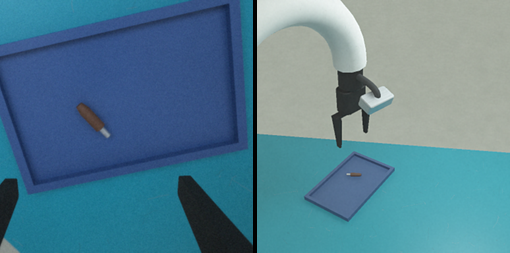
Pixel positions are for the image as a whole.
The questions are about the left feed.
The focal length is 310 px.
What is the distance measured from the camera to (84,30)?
0.23m

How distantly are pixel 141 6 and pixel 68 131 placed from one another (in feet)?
0.39

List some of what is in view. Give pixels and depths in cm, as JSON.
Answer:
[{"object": "tray", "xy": [131, 85], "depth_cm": 26.0}, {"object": "plug", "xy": [92, 119], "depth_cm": 25.7}]

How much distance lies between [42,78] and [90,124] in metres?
0.06

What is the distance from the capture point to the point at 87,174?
276mm

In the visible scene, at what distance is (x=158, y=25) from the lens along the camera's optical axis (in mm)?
245

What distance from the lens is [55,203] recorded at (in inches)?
11.64

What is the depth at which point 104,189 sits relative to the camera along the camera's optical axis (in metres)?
0.30

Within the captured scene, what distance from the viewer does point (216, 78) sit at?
26.6cm

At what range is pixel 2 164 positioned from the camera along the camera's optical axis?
275 mm

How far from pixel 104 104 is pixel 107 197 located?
95 mm

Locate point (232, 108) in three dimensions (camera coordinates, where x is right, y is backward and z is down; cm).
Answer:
(9.1, -27.7, -1.6)

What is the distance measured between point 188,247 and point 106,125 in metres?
0.16

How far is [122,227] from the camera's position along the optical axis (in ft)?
1.03

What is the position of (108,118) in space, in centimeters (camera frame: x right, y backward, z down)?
(-1.6, -26.8, -0.7)
